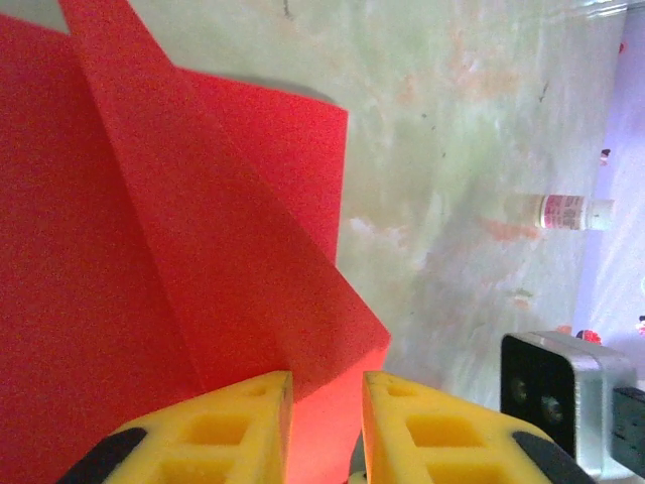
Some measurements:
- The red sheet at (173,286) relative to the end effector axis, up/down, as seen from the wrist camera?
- Should be 2.3 cm up.
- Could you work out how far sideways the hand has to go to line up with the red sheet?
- 3.3 cm left to line up with the red sheet.
